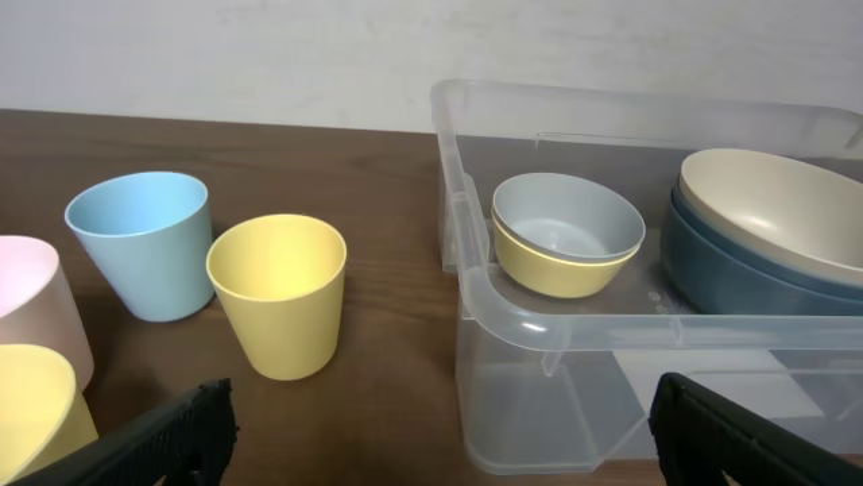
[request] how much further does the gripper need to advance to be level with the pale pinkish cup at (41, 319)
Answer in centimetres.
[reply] Roughly 10.3 centimetres.
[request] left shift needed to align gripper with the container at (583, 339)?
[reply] No.
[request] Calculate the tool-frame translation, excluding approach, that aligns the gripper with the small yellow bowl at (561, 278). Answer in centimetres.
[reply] 9.5 centimetres to the right, then 9.5 centimetres down.
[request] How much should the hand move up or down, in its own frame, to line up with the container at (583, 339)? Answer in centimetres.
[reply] 2.8 centimetres down.
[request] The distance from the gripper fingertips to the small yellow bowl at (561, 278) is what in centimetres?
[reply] Roughly 25.1 centimetres.
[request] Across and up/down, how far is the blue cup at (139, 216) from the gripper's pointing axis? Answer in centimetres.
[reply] 21.0 centimetres to the left, then 4.7 centimetres down.
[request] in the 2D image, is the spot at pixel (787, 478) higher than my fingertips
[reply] No.
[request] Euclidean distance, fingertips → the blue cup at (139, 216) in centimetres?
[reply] Roughly 30.4 centimetres.
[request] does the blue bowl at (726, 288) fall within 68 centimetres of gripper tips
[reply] Yes.
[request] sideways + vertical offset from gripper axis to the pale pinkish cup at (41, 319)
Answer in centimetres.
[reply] 19.2 centimetres to the left, then 5.4 centimetres down.
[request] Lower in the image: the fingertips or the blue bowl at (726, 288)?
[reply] The fingertips.
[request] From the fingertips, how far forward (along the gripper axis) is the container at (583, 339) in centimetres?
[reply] Roughly 5.5 centimetres.
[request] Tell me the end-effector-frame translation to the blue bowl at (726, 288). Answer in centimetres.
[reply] 20.7 centimetres to the right, then 9.2 centimetres down, then 19.3 centimetres forward.
